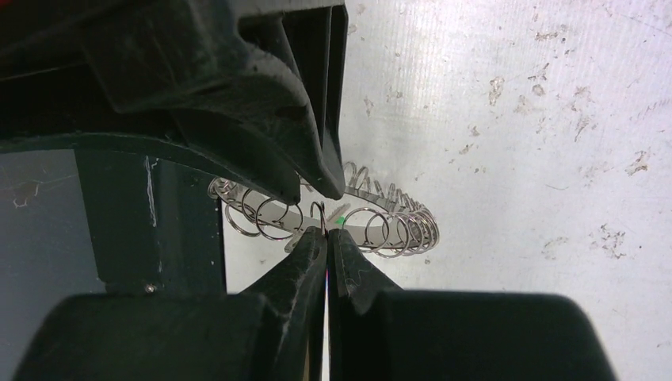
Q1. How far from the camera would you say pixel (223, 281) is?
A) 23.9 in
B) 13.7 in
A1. B)

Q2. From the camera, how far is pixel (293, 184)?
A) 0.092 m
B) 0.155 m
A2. B)

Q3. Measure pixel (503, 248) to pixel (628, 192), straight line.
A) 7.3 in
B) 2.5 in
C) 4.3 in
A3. C)

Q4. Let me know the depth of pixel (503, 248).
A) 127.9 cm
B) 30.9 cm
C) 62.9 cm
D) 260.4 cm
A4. B)

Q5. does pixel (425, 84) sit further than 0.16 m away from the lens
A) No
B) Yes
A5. B)

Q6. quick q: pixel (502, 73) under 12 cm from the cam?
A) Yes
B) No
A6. B)

